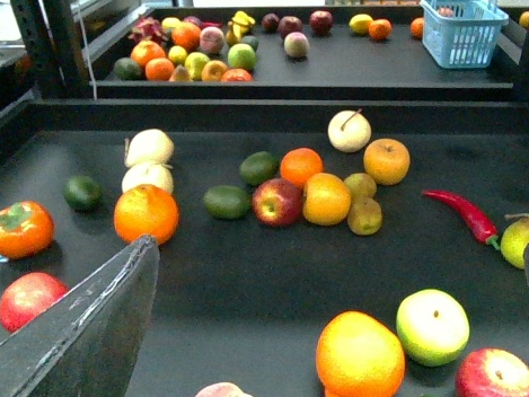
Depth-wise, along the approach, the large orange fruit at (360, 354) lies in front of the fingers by 21.7 centimeters.
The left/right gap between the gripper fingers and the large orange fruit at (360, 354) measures 5.2 centimeters right.
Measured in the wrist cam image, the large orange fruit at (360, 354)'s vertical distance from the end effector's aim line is 34.0 centimeters down.
